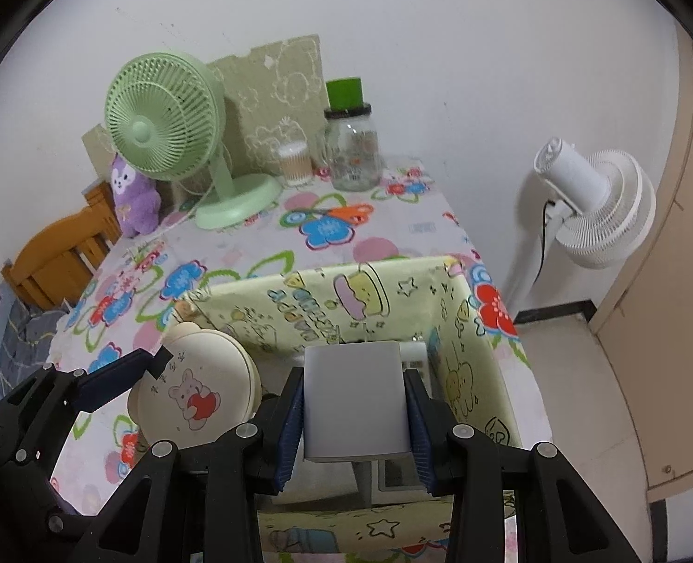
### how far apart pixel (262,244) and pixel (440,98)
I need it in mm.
434 mm

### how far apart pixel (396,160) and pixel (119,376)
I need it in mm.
560 mm

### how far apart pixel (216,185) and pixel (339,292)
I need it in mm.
392 mm

